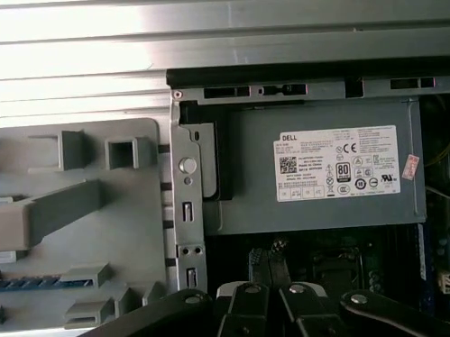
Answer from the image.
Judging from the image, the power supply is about 121 mm long.
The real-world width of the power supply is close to 79 mm.
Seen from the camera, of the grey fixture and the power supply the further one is the grey fixture.
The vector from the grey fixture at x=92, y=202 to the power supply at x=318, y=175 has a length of 238 mm.
